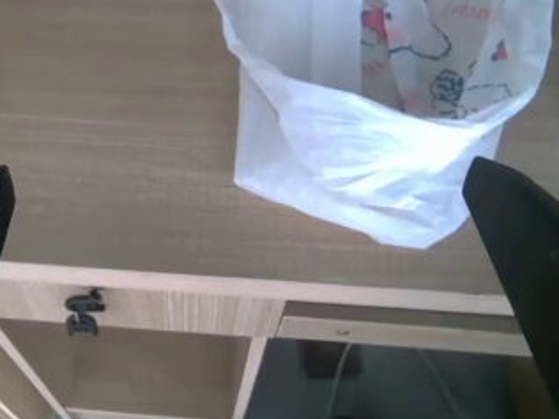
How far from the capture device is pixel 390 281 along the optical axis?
397 mm

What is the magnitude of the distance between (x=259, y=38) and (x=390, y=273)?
20.2 centimetres

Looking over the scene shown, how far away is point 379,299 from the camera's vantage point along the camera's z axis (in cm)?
40.5

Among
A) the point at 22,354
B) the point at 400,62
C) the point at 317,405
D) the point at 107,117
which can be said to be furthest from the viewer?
the point at 317,405

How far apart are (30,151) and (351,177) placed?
0.23 meters

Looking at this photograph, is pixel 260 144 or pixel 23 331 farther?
pixel 23 331

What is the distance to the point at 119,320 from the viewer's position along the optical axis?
1.559 ft

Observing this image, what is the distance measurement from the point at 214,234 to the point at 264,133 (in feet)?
0.25

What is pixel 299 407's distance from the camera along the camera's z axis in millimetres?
1019

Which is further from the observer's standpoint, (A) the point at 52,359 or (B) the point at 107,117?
(A) the point at 52,359

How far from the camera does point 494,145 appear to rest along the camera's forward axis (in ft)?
1.32

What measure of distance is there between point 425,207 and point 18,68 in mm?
332

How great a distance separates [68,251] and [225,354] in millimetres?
600

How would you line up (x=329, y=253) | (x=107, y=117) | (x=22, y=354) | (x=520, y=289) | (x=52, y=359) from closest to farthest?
(x=520, y=289)
(x=329, y=253)
(x=107, y=117)
(x=22, y=354)
(x=52, y=359)

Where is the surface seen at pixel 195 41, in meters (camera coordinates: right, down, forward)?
(-0.073, -0.142, 0.501)

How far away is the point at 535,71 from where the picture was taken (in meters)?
0.40

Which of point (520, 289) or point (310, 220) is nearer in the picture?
point (520, 289)

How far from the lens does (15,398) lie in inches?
28.85

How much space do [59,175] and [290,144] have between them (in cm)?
16.7

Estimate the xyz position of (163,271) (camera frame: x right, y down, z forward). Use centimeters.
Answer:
(-7.6, 4.1, 37.8)

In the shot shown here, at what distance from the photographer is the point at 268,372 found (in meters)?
1.05

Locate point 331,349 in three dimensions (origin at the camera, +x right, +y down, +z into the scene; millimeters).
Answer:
(86, 250, 1084)

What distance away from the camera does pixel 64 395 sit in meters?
0.82
